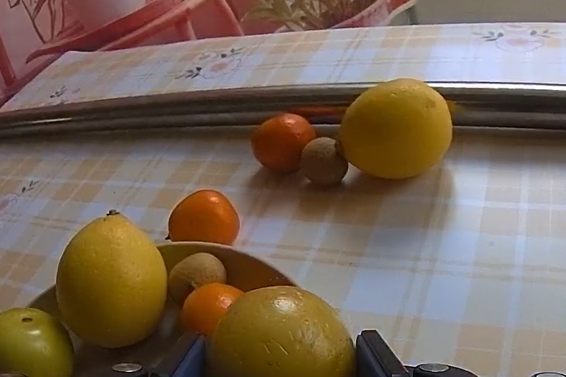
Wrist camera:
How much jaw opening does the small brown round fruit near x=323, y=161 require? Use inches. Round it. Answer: roughly 1 inch
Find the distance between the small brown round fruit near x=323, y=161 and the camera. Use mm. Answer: Around 307 millimeters.
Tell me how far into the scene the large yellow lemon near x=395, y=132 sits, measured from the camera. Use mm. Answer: I'd estimate 276 millimeters.
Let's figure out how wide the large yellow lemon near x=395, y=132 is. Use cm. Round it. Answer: Maybe 6 centimeters.
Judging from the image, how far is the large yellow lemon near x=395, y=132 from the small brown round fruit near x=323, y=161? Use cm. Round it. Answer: Somewhere around 5 centimeters.
